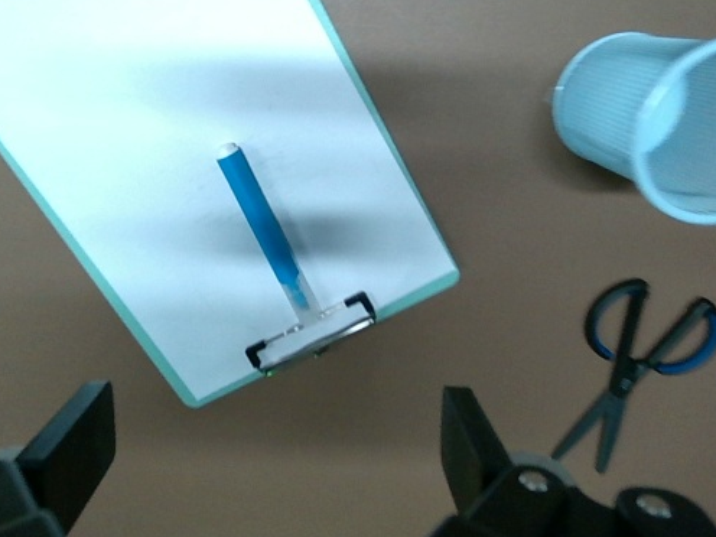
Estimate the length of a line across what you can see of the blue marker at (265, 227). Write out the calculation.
True span ≈ 13.6 cm
Edge pixels: (223, 145), (314, 321)
Apparent span = √((314 - 223)² + (321 - 145)²) = 198 px
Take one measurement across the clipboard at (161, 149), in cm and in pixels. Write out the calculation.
True span ≈ 22.1 cm
Edge pixels: (44, 210), (345, 54)
Apparent span = √((345 - 44)² + (210 - 54)²) = 339 px
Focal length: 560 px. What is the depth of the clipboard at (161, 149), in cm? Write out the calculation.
Distance = focal length × true span / apparent span = 560 × 22.1 / 339 = 36.5 cm
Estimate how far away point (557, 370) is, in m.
0.409
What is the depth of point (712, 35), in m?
0.338
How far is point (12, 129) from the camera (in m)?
0.350
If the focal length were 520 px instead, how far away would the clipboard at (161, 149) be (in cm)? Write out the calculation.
Distance = focal length × true span / apparent span = 520 × 22.1 / 339 = 33.9 cm
